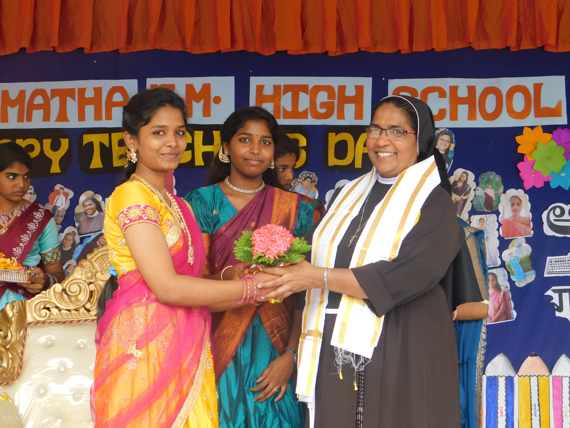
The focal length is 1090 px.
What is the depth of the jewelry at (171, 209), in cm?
295.0
